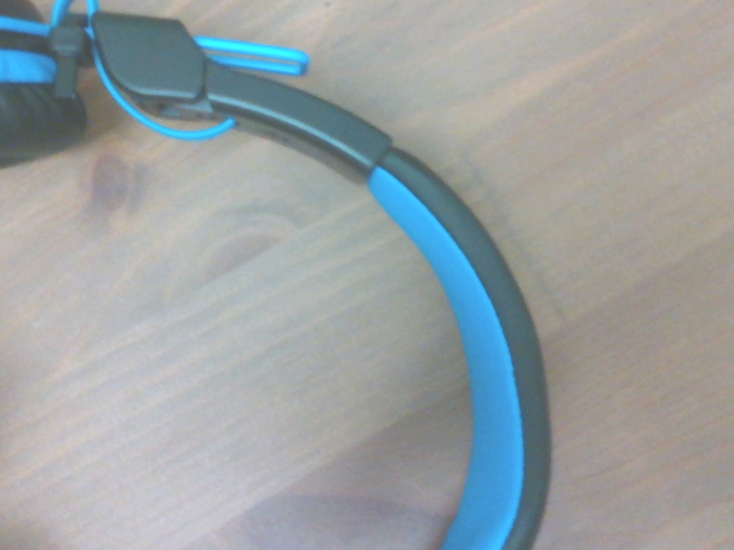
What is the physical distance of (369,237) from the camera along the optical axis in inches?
7.50

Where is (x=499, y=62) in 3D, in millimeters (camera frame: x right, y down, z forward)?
(28, -45, 190)

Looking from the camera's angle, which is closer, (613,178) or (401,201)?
(401,201)

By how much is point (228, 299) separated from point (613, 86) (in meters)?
0.093

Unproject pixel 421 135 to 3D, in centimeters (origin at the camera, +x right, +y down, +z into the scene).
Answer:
(1.2, -3.0, 19.1)

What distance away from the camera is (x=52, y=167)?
19.4 centimetres

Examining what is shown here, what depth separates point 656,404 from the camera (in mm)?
187

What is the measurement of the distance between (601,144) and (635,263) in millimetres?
26

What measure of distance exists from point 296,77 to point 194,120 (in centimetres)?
2.5

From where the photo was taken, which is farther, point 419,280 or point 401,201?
point 419,280

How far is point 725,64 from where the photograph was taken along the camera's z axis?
188 millimetres

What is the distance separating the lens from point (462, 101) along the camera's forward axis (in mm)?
190

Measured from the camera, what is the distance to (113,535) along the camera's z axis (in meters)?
0.191

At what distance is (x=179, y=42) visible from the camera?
16.0 centimetres

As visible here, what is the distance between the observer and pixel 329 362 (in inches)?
7.48

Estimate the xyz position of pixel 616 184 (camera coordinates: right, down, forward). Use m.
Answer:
(0.052, -0.019, 0.188)

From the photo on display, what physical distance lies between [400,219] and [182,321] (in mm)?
54

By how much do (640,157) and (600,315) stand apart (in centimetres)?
3.4

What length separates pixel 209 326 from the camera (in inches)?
7.53

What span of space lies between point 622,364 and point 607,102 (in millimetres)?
55

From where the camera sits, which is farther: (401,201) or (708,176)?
(708,176)
